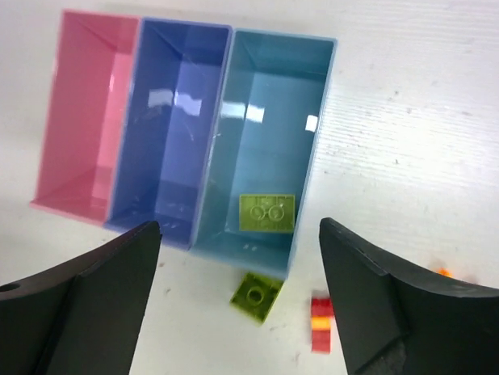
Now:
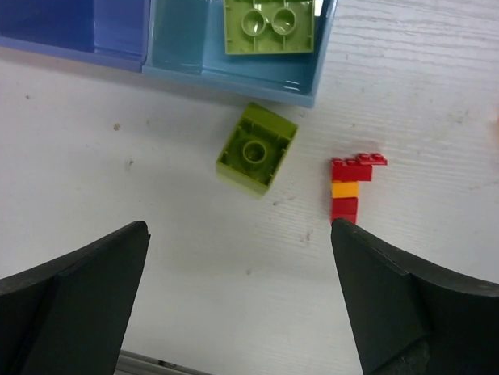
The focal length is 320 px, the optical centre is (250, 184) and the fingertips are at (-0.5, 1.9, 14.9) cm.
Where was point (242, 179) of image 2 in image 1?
[246, 315]
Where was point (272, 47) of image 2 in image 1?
[268, 227]
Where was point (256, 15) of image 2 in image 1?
[259, 208]
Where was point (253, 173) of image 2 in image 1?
[254, 310]
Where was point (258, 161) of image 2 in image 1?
[257, 302]
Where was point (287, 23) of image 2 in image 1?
[278, 214]
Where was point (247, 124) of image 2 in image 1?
[250, 277]
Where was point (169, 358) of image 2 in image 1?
out of view
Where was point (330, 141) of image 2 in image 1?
[310, 285]
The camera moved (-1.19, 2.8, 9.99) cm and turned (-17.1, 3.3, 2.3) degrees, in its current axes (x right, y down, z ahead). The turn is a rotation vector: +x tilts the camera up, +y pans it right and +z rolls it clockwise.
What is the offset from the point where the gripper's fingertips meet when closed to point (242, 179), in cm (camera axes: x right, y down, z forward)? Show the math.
In image 1: (246, 315)
Lens distortion: small
Corrected for the turn = (246, 315) rotated by (17.1, -3.3, -2.3) degrees = (231, 213)
Shift in y = 213 − 179 = 34 px
Pixels from centre = 213 − 184 = 29 px
Depth = (focal length × move down − pixels from centre × move ahead) / shift = (320 × 2.8 − 29 × 9.99) / 34 = (896 − 289.71) / 34 = 606.29 / 34 = 17.8 cm
Right of the camera = (x − centre x) × depth / focal length = (242 − 250) × 17.8 / 320 = -0.4 cm
Down from the camera = (y − centre y) × depth / focal length = (179 − 184) × 17.8 / 320 = -0.3 cm
From the fingertips = (right, down, depth) − fingertips = (-0.4, -0.3, 17.8) − (-0.5, 1.9, 14.9) = (0.1, -2.2, 2.9) cm
Would closing now pinch that exact spot? no
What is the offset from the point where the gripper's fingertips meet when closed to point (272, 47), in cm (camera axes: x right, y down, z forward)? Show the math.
In image 1: (268, 227)
Lens distortion: small
Corrected for the turn = (268, 227) rotated by (17.1, -3.3, -2.3) degrees = (249, 130)
Shift in y = 130 − 47 = 83 px
Pixels from centre = 130 − 184 = -54 px
Depth = (focal length × move down − pixels from centre × move ahead) / shift = (320 × 2.8 − (-54) × 9.99) / 83 = (896 − (-539.46)) / 83 = 1435.46 / 83 = 17.3 cm
Right of the camera = (x − centre x) × depth / focal length = (272 − 250) × 17.3 / 320 = 1.2 cm
Down from the camera = (y − centre y) × depth / focal length = (47 − 184) × 17.3 / 320 = -7.4 cm
From the fingertips = (right, down, depth) − fingertips = (1.2, -7.4, 17.3) − (-0.5, 1.9, 14.9) = (1.7, -9.3, 2.4) cm
Would closing now pinch that exact spot? no
